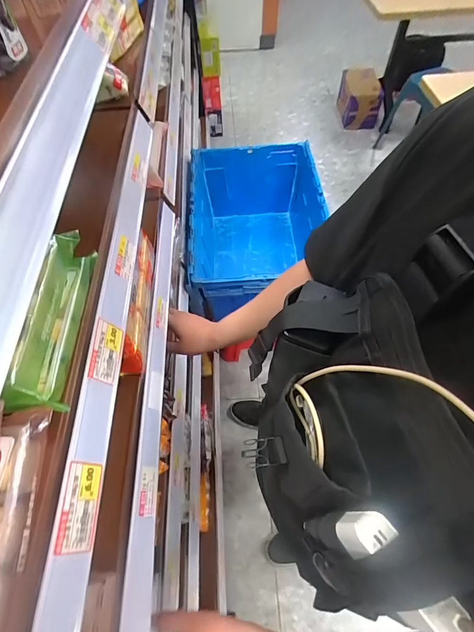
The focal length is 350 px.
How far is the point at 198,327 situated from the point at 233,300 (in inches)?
13.74

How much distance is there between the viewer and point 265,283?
95.5cm

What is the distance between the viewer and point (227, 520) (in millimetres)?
1322

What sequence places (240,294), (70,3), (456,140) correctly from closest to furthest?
(456,140), (70,3), (240,294)

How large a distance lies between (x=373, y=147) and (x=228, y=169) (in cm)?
170.4

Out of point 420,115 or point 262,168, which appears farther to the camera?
point 420,115

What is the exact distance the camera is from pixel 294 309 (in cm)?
31.8

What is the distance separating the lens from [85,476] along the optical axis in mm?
314

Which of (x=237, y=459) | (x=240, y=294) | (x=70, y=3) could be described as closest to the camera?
(x=70, y=3)

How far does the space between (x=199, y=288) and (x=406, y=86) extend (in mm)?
2247

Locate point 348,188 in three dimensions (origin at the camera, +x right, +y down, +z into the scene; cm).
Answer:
(76.8, -87.6, 238.5)

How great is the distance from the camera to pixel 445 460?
8.58 inches

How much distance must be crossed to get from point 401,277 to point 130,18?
850 millimetres

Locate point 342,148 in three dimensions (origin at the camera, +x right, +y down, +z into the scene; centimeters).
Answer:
(77.0, -121.9, 252.0)

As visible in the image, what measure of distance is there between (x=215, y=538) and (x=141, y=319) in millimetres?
947

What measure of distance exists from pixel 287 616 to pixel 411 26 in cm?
309.7

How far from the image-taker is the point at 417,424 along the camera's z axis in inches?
9.23

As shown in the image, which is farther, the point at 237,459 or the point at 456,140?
the point at 237,459

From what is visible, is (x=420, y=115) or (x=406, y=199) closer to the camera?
(x=406, y=199)

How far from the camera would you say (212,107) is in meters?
2.546

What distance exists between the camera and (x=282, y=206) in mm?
1457

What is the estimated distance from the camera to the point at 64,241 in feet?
1.138

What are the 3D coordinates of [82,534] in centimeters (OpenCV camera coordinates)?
(-13.3, 18.8, 29.7)
